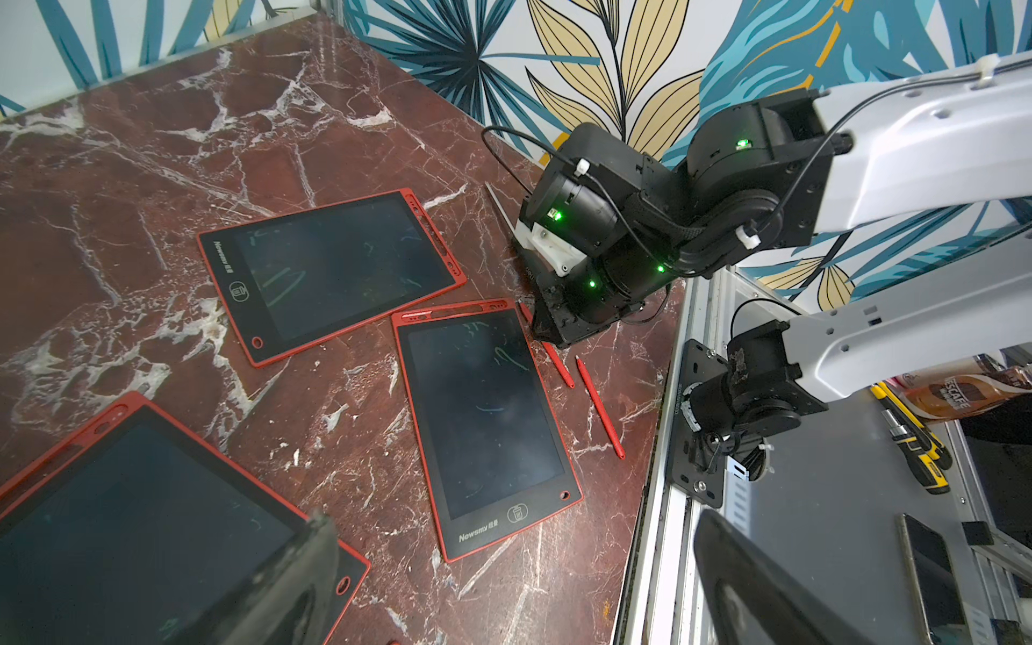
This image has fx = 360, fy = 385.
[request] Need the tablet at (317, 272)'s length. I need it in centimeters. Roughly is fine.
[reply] 22 centimeters end to end.
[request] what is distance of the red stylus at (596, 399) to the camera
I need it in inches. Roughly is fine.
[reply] 17 inches, roughly.
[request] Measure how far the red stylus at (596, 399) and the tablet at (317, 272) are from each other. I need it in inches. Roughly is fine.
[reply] Estimated: 13 inches.
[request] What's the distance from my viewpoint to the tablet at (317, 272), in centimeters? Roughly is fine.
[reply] Around 37 centimeters.
